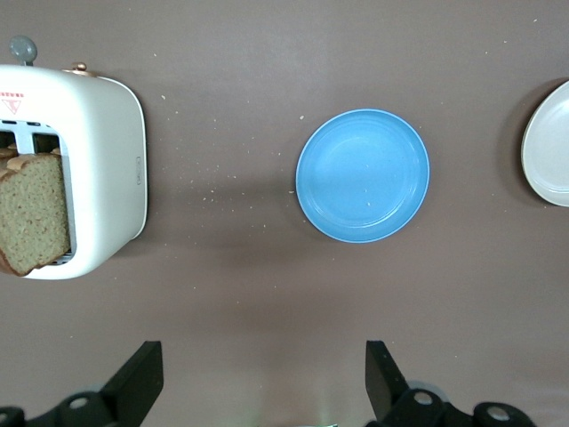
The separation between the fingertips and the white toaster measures 0.300 metres.
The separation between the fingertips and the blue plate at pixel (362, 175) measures 0.397 metres.
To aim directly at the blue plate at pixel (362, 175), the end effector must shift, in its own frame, up.
